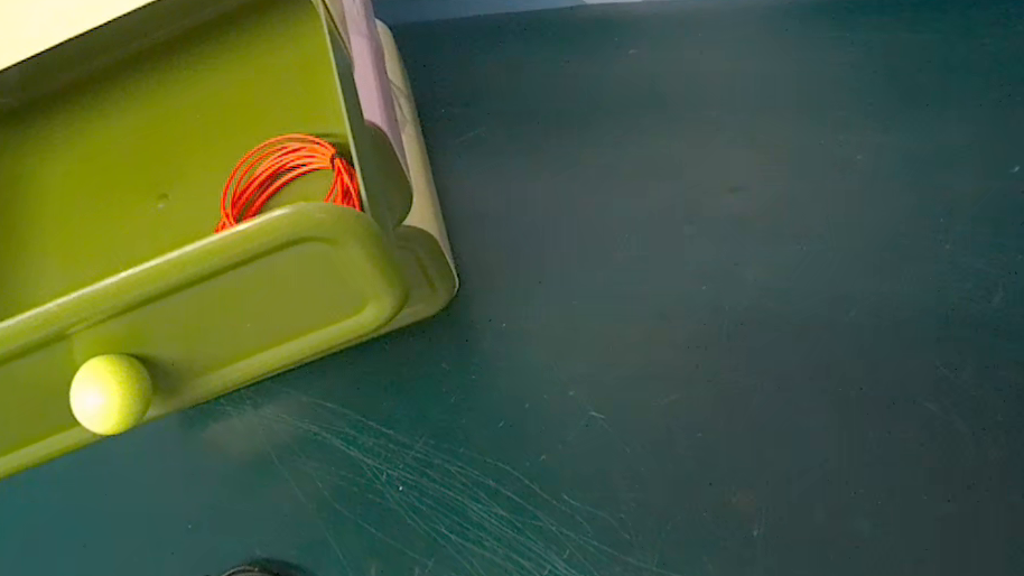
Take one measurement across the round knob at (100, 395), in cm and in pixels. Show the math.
True span ~ 2.4 cm
Opposite edges: (70, 395), (151, 395)
Span in the image = 151 - 70 = 81 px
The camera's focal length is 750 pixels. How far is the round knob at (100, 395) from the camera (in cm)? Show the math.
Distance = focal length * true span / span in the image = 750 * 2.4 / 81 = 22.2 cm
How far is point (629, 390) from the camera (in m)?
0.379
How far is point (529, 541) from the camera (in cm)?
35.2
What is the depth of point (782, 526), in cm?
32.2
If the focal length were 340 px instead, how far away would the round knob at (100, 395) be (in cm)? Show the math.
Distance = focal length * true span / span in the image = 340 * 2.4 / 81 = 10.1 cm
